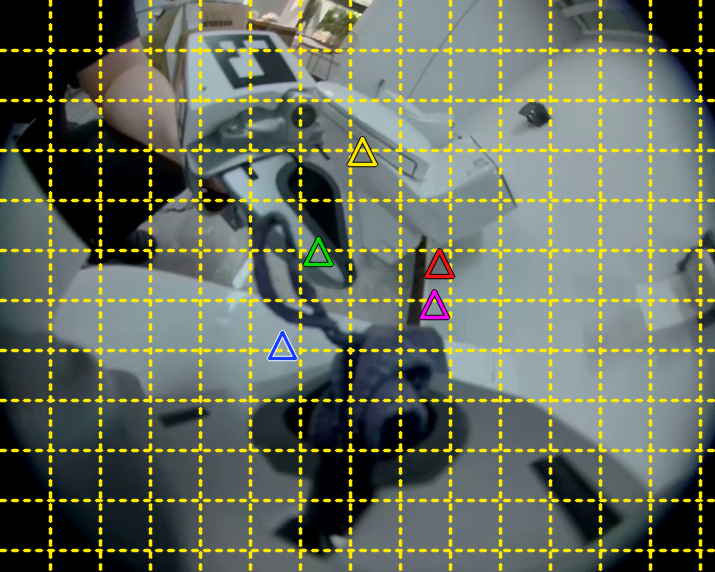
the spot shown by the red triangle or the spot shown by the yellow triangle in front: the spot shown by the yellow triangle
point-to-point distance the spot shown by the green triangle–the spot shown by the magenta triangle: 76 centimetres
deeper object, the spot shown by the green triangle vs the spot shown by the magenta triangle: the spot shown by the magenta triangle
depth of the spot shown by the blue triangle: 9 centimetres
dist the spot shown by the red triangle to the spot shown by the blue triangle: 89 centimetres
